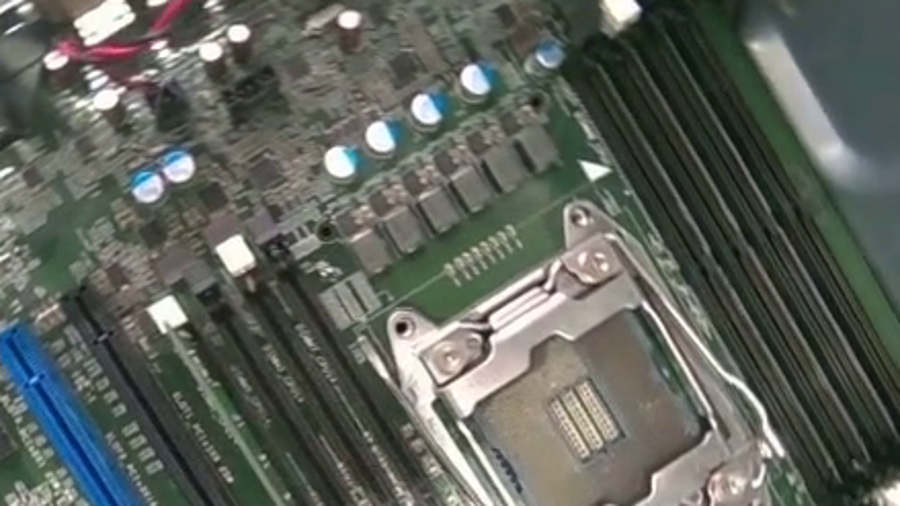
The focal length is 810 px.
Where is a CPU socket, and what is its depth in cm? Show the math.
Position in the image: (599, 435)
Endpoints: (468, 489), (700, 335)
Size in pixels = √((700 − 468)² + (489 − 335)²) = 278 px
Real size ≈ 7.4 cm
Depth = focal length × real size ÷ size in pixels = 810 × 7.4 ÷ 278 = 21.6 cm
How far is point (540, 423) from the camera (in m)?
0.216
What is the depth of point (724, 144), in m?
0.215
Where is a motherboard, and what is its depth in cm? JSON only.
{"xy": [441, 273], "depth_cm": 21.6}
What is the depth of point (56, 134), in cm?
21.0
